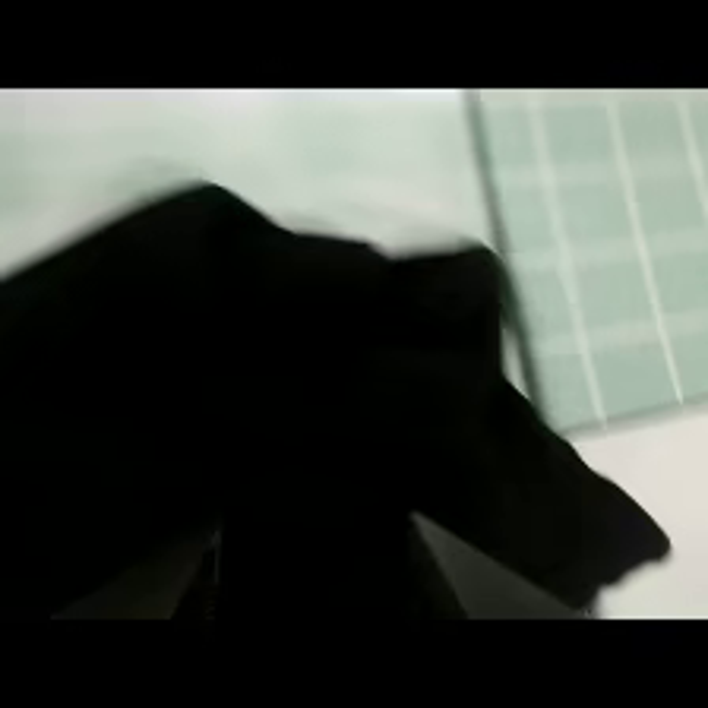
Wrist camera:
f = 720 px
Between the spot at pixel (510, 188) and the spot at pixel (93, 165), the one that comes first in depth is the spot at pixel (93, 165).
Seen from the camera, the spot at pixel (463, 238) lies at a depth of 0.39 m.
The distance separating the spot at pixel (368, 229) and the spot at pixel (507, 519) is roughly 0.16 m.
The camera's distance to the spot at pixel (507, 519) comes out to 0.36 m.
